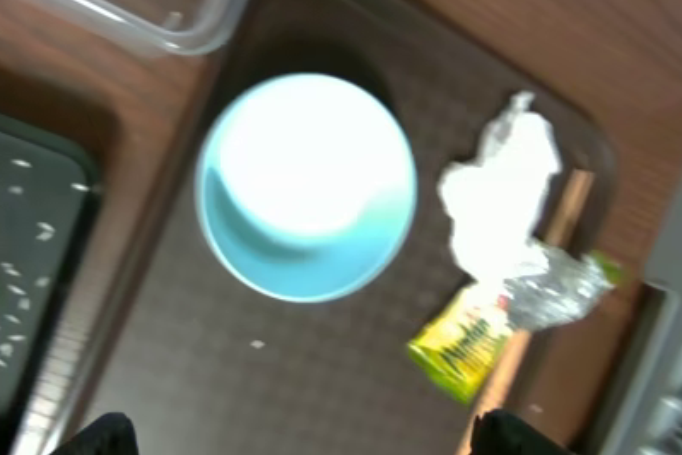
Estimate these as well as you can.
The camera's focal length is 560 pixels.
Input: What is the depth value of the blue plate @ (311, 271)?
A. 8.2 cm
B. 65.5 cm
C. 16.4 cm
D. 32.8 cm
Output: D.
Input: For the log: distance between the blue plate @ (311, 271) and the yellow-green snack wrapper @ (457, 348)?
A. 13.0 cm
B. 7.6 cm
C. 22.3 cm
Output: A.
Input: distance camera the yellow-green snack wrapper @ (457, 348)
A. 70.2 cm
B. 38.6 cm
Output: B.
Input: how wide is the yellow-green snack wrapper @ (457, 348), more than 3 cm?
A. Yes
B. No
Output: A.
